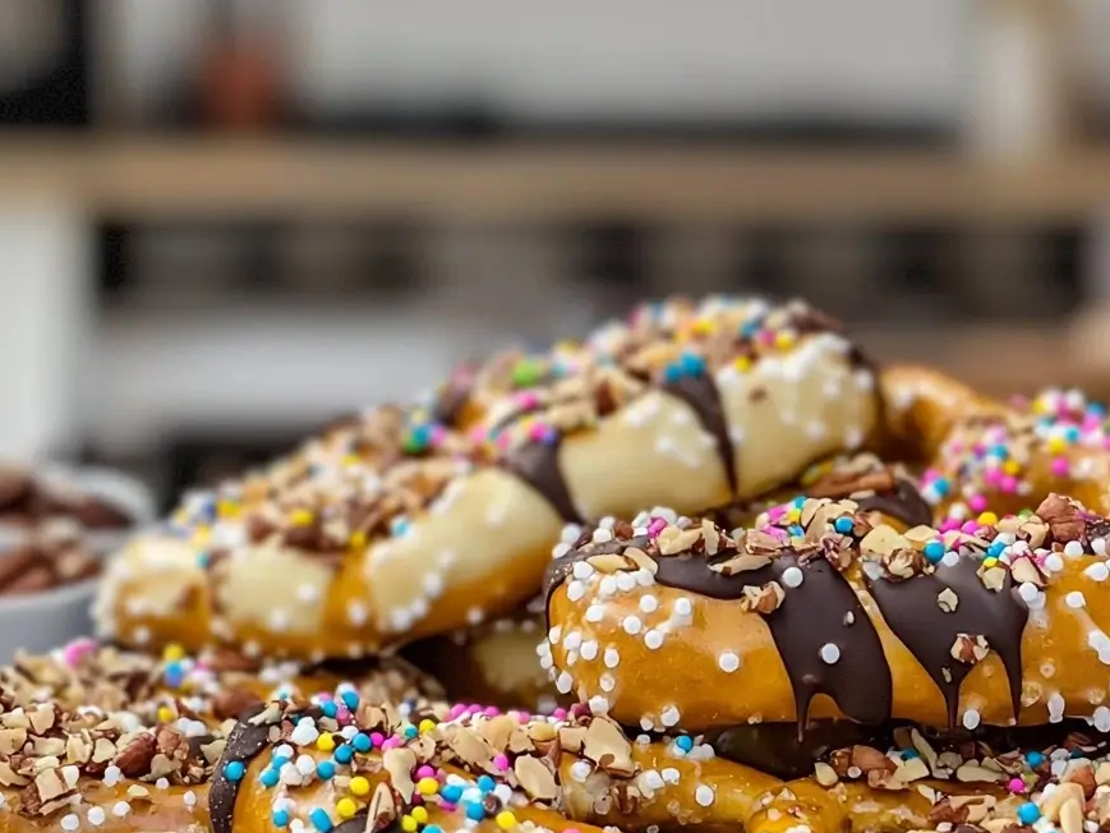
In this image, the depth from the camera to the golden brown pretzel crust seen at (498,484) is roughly twenty-eight centimetres.
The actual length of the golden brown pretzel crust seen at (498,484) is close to nine centimetres.
